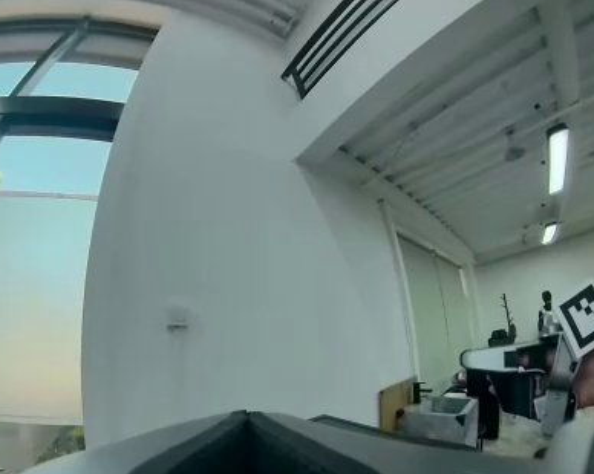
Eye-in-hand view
the point at <68, 367> camera range ... 0.563 metres.
more remote of the point at <77, 152> and the point at <283, 152> ... The point at <283, 152>.
estimated depth of the point at <92, 116> ... 1.052 metres.
the point at <280, 300> depth value ... 1.119 metres.
range the point at <77, 152> to the point at <68, 367> ... 1.219 metres.
